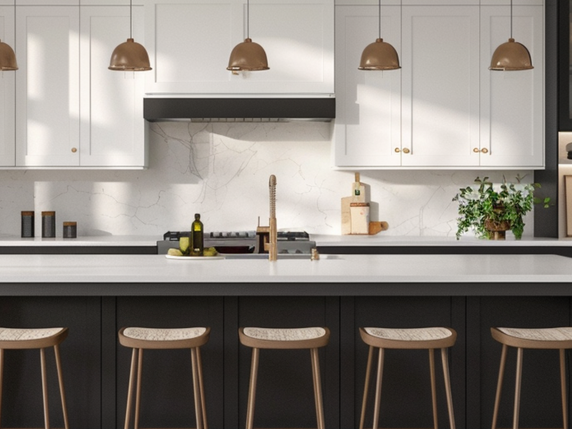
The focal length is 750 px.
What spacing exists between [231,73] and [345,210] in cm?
129

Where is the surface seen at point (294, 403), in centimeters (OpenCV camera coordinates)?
(4, 83, 330)

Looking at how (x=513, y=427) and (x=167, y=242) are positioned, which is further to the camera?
(x=167, y=242)

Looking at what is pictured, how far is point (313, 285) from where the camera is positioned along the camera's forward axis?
299cm

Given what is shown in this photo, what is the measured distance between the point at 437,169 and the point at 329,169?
0.78 meters

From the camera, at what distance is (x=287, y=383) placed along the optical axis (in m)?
3.29

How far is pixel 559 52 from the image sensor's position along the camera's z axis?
487cm

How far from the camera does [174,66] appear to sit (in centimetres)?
492

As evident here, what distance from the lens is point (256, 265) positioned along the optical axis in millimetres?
3326

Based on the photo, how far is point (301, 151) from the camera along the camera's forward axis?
5460 millimetres

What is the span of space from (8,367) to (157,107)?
2124 millimetres

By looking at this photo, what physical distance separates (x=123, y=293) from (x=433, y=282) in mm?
1232

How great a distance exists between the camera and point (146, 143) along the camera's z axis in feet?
16.8

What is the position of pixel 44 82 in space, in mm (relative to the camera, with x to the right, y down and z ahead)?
(-1606, -877, 5041)

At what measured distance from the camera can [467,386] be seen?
10.8 feet

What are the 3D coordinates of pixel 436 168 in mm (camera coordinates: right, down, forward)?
(1020, -312, 5086)

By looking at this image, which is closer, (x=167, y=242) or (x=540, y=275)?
(x=540, y=275)

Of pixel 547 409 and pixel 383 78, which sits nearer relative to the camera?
pixel 547 409

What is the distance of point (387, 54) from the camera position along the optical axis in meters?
3.49

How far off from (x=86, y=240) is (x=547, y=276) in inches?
122

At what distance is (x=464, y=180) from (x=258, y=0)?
6.43 feet
